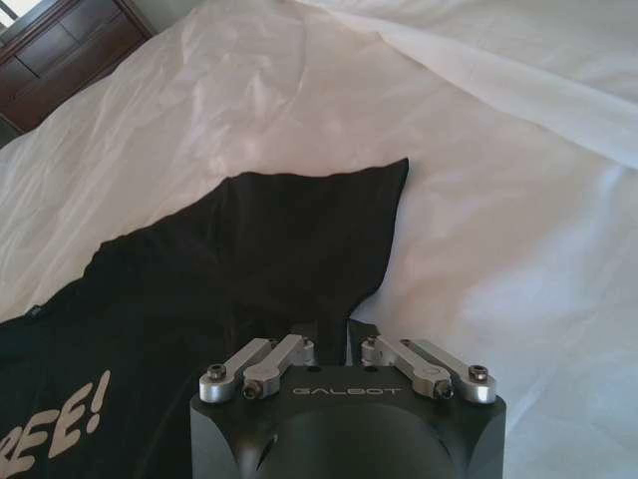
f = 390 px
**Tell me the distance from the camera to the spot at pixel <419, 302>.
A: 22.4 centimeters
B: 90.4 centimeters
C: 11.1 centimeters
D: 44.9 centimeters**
A

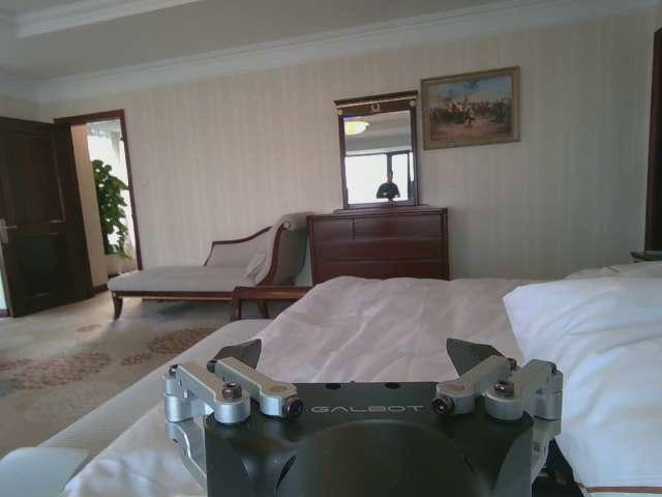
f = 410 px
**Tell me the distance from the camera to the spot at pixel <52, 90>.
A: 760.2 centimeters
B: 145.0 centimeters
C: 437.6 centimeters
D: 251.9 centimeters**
C

